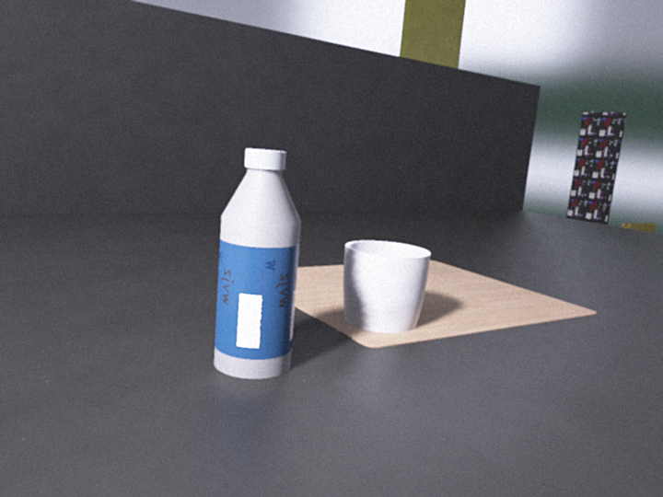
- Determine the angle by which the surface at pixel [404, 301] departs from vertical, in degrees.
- Roughly 5 degrees
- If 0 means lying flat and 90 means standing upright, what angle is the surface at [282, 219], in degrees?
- Roughly 63 degrees
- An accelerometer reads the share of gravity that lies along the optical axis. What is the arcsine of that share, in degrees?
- Roughly 10 degrees
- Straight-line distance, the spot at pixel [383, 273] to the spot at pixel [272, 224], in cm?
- Roughly 16.7 cm
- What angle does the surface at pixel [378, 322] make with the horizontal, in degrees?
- Roughly 80 degrees
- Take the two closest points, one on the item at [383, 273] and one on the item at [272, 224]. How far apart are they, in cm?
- Roughly 10.6 cm
